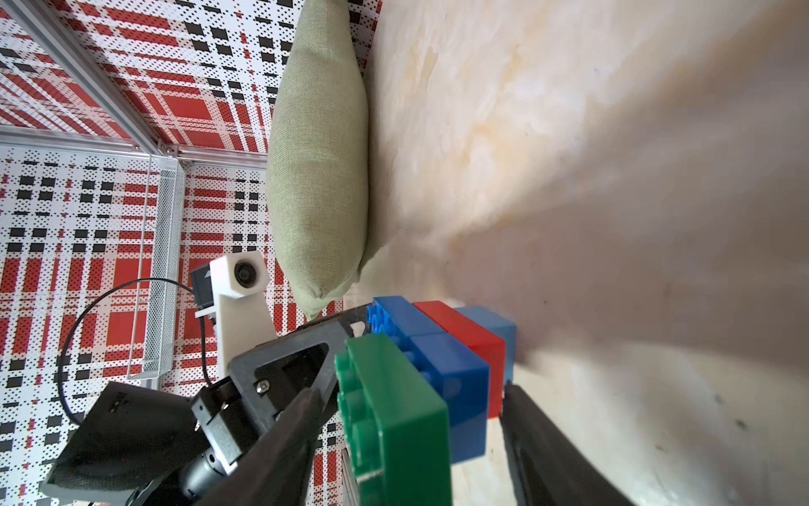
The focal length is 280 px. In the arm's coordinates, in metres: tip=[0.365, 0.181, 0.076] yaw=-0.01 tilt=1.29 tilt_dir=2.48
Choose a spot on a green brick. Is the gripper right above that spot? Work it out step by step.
Green brick: pixel (394, 416)
Spot straight below the gripper: (565, 389)
Error right in the image ≈ 0.028 m (measured in the arm's xy plane; from this camera angle, the point appears left of the landing spot)
Error up in the image ≈ 0.009 m (measured in the arm's xy plane; from this camera angle, the point appears below the landing spot)
Image right, in the arm's axes = (cos(yaw), sin(yaw)) = (cos(-0.01), sin(-0.01)) = (1.000, -0.010)
Image up, in the arm's axes = (-sin(yaw), cos(yaw)) = (0.010, 1.000)
Move = error right × image right + error up × image up = 0.028 × (1.000, -0.010) + 0.009 × (0.010, 1.000) = (0.028, 0.009) m
Goal = tip + move = (0.365, 0.181) + (0.028, 0.009) = (0.393, 0.190) m
Distance to move = √(0.028² + 0.009²) = 0.029 m
Lined up (within 0.02 m)? 0.029 ≥ 0.02, so no
